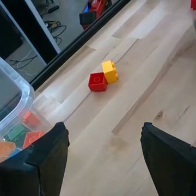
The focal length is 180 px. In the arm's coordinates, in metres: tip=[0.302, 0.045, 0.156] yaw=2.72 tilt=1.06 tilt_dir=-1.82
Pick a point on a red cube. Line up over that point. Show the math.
Red cube: pixel (97, 81)
Going straight down, the gripper lands at: (135, 190)
Offset right in the picture: about -0.039 m
Offset up in the picture: about 0.193 m
Picture right, in the arm's axes = (cos(yaw), sin(yaw)) = (cos(2.72), sin(2.72)) = (-0.912, 0.409)
Picture up, in the arm's axes = (-sin(yaw), cos(yaw)) = (-0.409, -0.912)
Move = offset right * picture right + offset up * picture up = -0.039 * (-0.912, 0.409) + 0.193 * (-0.409, -0.912) = (-0.043, -0.192) m
Goal = tip + move = (0.302, 0.045) + (-0.043, -0.192) = (0.259, -0.147) m
Distance to move = sqrt((-0.043)^2 + (-0.192)^2) = 0.197 m
Already lined up (within 0.02 m)? 0.197 >= 0.02, so no
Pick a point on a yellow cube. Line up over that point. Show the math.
Yellow cube: pixel (109, 71)
Going straight down, the gripper lands at: (135, 190)
Offset right in the picture: about -0.012 m
Offset up in the picture: about 0.201 m
Picture right, in the arm's axes = (cos(yaw), sin(yaw)) = (cos(2.72), sin(2.72)) = (-0.912, 0.409)
Picture up, in the arm's axes = (-sin(yaw), cos(yaw)) = (-0.409, -0.912)
Move = offset right * picture right + offset up * picture up = -0.012 * (-0.912, 0.409) + 0.201 * (-0.409, -0.912) = (-0.071, -0.188) m
Goal = tip + move = (0.302, 0.045) + (-0.071, -0.188) = (0.231, -0.143) m
Distance to move = sqrt((-0.071)^2 + (-0.188)^2) = 0.201 m
Already lined up (within 0.02 m)? 0.201 >= 0.02, so no
